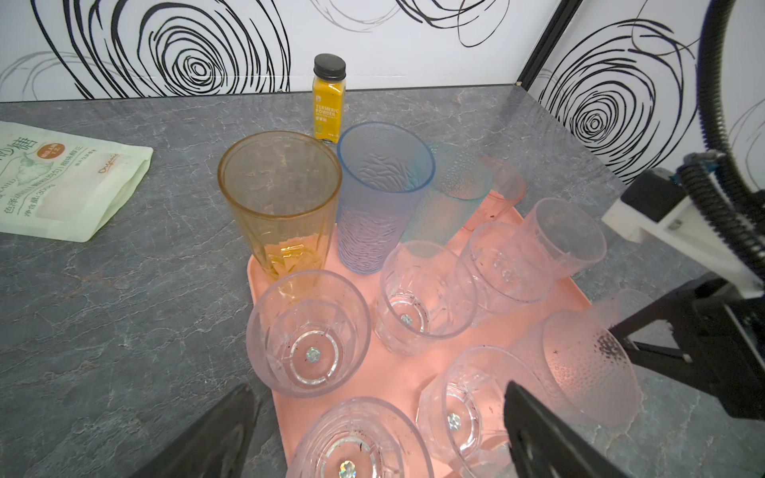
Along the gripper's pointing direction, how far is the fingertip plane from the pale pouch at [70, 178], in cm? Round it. ~24 centimetres
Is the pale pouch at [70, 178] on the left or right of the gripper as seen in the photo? left
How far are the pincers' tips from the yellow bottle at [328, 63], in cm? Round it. ~38 centimetres
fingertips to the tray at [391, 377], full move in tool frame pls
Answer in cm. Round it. right 1 centimetre, down 14 centimetres and forward 12 centimetres
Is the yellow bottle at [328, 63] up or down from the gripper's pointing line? up
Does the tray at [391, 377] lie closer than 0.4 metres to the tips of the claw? yes
